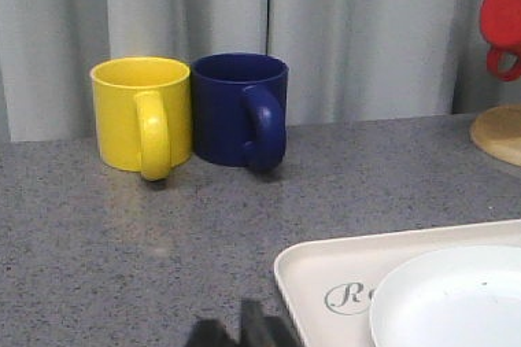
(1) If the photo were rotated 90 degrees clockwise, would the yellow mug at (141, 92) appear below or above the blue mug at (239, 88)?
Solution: above
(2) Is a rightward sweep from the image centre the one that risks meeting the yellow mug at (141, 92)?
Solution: no
